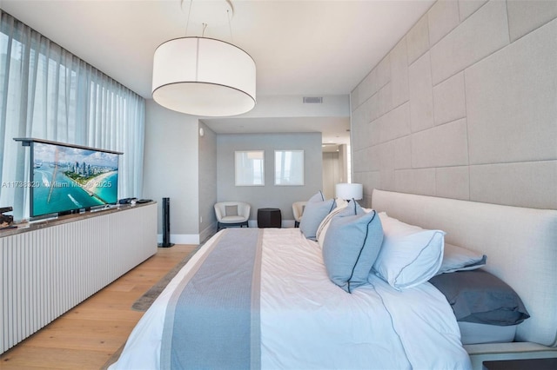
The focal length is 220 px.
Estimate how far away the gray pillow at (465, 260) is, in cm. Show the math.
Edge pixels: (442, 258), (486, 258)
Physical size ≈ 24.6 cm
Size in pixels = 486 - 442 = 44 px
Distance = focal length · physical size / size in pixels = 220 · 24.6 / 44 = 123.0 cm
